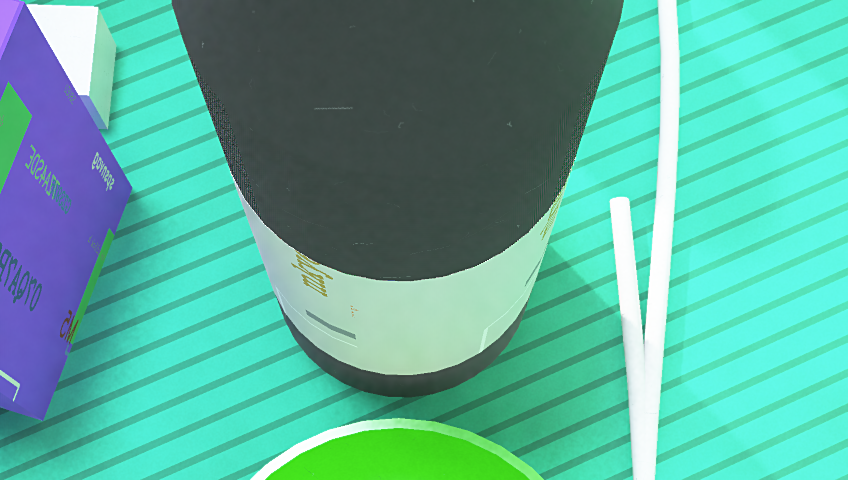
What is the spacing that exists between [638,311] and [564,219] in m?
0.04

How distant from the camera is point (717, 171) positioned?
51.4 centimetres

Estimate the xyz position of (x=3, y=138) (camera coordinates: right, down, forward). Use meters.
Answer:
(-0.109, -0.026, 0.379)

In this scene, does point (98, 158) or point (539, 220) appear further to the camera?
point (98, 158)

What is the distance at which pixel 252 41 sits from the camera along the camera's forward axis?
0.844 feet

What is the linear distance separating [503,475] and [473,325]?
0.07 meters

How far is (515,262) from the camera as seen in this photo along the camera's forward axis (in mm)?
366

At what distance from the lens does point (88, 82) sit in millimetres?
487

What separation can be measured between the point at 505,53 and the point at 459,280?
4.16 inches

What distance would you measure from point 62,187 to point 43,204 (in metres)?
0.01

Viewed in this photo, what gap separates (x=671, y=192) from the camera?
1.657ft

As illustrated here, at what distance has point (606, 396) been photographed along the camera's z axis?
49.1cm

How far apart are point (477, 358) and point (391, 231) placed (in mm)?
166

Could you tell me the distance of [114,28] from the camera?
0.53m

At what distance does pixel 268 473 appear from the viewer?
0.45 metres

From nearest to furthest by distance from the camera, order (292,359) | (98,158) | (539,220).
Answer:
(539,220), (98,158), (292,359)

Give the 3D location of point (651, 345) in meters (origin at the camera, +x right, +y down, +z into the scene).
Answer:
(0.076, 0.035, 0.490)

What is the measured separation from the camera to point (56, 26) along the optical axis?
49.2cm

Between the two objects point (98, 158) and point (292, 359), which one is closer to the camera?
point (98, 158)

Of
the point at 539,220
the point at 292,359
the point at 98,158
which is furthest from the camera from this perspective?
the point at 292,359

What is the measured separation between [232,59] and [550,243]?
25.7cm

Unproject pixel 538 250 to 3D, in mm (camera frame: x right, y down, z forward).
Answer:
(30, 3, 387)
